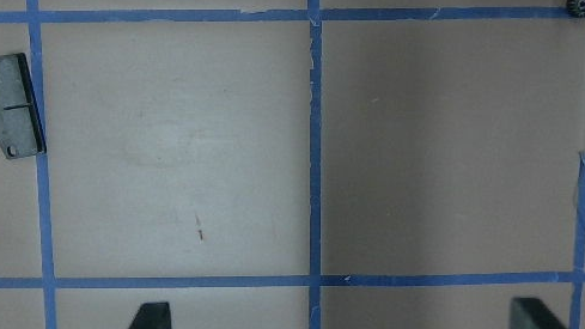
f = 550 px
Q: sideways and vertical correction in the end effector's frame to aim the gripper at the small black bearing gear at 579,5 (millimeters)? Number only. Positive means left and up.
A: [-227, 112]
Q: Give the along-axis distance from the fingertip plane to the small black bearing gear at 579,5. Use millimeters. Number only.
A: 325
